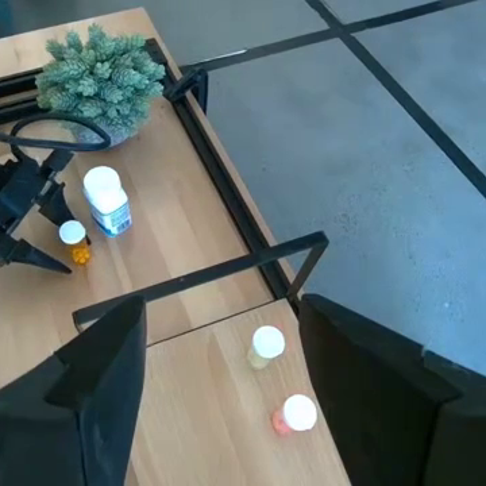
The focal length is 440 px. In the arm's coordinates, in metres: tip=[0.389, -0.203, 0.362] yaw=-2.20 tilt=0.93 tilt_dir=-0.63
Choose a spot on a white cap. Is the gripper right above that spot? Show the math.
White cap: pixel (299, 409)
Going straight down, the gripper lands at: (194, 460)
Gap right in the image ~ 0.081 m
Gap up in the image ~ 0.031 m
Image right, in the arm's axes = (cos(yaw), sin(yaw)) = (cos(-2.20), sin(-2.20)) = (-0.589, -0.808)
Image up, in the arm's axes = (-sin(yaw), cos(yaw)) = (0.808, -0.589)
Move = gap right * image right + gap up * image up = 0.081 * (-0.589, -0.808) + 0.031 * (0.808, -0.589) = (-0.023, -0.084) m
New position = tip + move = (0.389, -0.203) + (-0.023, -0.084) = (0.366, -0.287) m
Length of the move = sqrt((-0.023)**2 + (-0.084)**2) = 0.087 m
Lined up (within 0.02 m)? 0.087 >= 0.02, so no
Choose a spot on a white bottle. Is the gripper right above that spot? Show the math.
White bottle: pixel (103, 189)
Going straight down, the gripper lands at: (194, 460)
Gap right in the image ~ -0.100 m
Gap up in the image ~ 0.265 m
Image right, in the arm's axes = (cos(yaw), sin(yaw)) = (cos(-2.20), sin(-2.20)) = (-0.589, -0.808)
Image up, in the arm's axes = (-sin(yaw), cos(yaw)) = (0.808, -0.589)
Move = gap right * image right + gap up * image up = -0.100 * (-0.589, -0.808) + 0.265 * (0.808, -0.589) = (0.273, -0.075) m
New position = tip + move = (0.389, -0.203) + (0.273, -0.075) = (0.662, -0.278) m
Length of the move = sqrt(0.273**2 + (-0.075)**2) = 0.283 m
Lined up (within 0.02 m)? 0.283 >= 0.02, so no
